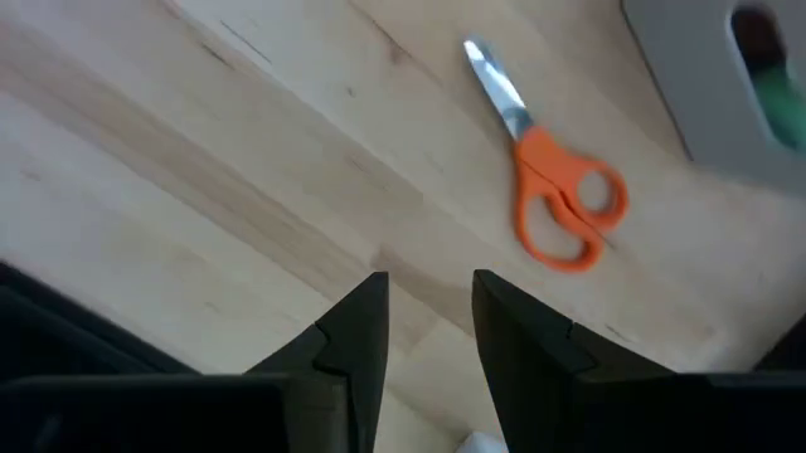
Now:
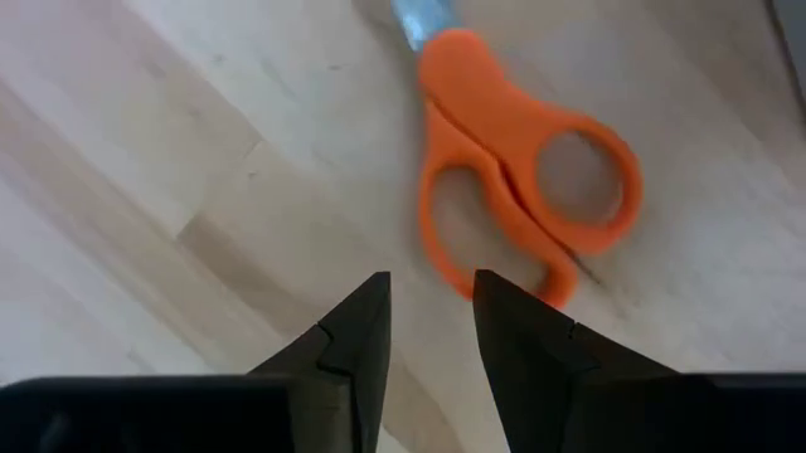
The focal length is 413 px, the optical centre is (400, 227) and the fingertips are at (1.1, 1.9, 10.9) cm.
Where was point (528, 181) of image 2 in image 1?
[573, 197]
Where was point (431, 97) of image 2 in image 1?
[525, 163]
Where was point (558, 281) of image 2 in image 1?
[594, 249]
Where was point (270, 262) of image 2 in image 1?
[428, 268]
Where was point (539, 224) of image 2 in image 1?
[580, 218]
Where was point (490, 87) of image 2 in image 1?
[555, 152]
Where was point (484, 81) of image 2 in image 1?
[552, 150]
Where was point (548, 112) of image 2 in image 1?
[583, 160]
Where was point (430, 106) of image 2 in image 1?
[525, 168]
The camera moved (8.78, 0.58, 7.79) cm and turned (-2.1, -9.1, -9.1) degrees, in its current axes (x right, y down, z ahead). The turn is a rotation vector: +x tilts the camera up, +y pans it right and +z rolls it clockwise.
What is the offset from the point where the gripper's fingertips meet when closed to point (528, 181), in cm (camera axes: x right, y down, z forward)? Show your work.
In image 1: (573, 197)
Lens distortion: small
Without the rotation = (573, 197) rotated by (2.1, 9.1, 9.1) degrees = (661, 214)
Shift in x = 661 − 528 = 133 px
Pixels from centre = 661 − 400 = 261 px
Depth = (focal length × move right − pixels from centre × move ahead) / shift = (413 × 8.78 − 261 × 7.79) / 133 = (3626.14 − 2033.19) / 133 = 1592.95 / 133 = 12.0 cm
Right of the camera = (x − centre x) × depth / focal length = (528 − 400) × 12.0 / 413 = 3.7 cm
Down from the camera = (y − centre y) × depth / focal length = (181 − 227) × 12.0 / 413 = -1.3 cm
Offset = (right, down, depth) − fingertips = (3.7, -1.3, 12.0) − (1.1, 1.9, 10.9) = (2.6, -3.2, 1.1) cm
Between the fingers? no
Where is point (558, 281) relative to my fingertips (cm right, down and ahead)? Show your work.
In image 1: (594, 249)
Lens distortion: small
Without the rotation = (594, 249) rotated by (2.1, 9.1, 9.1) degrees = (675, 274)
Shift in x = 675 − 558 = 117 px
Pixels from centre = 675 − 400 = 275 px
Depth = (focal length × move right − pixels from centre × move ahead) / shift = (413 × 8.78 − 275 × 7.79) / 117 = (3626.14 − 2142.25) / 117 = 1483.89 / 117 = 12.7 cm
Right of the camera = (x − centre x) × depth / focal length = (558 − 400) × 12.7 / 413 = 4.9 cm
Down from the camera = (y − centre y) × depth / focal length = (281 − 227) × 12.7 / 413 = 1.7 cm
Offset = (right, down, depth) − fingertips = (4.9, 1.7, 12.7) − (1.1, 1.9, 10.9) = (3.8, -0.2, 1.8) cm
Between the fingers? no
